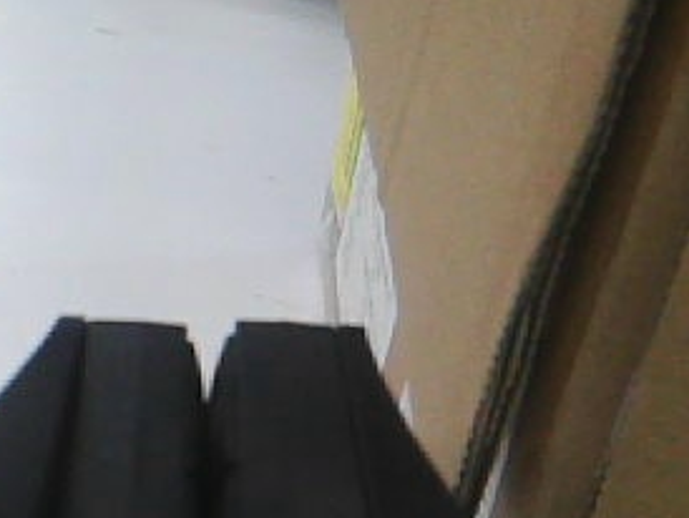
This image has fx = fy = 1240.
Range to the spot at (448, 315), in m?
0.213 metres from the camera.
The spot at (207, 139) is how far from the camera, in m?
Close to 0.522 metres.
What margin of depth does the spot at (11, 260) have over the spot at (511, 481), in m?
0.241 metres behind.
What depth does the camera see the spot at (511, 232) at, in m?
Around 0.182 metres.
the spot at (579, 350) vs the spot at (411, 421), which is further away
I think the spot at (411, 421).
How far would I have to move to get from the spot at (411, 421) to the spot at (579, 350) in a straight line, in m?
Best guess: 0.069 metres.
